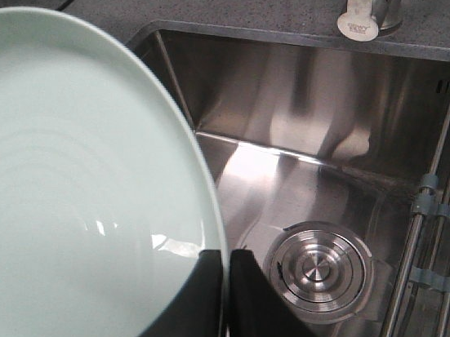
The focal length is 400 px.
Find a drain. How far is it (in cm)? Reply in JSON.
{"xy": [318, 266], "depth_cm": 51.4}
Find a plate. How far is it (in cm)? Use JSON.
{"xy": [92, 209], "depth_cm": 17.1}
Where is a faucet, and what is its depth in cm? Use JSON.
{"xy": [368, 15], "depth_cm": 38.4}
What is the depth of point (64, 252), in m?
0.17
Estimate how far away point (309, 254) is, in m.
0.53
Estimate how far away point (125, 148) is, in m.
0.17
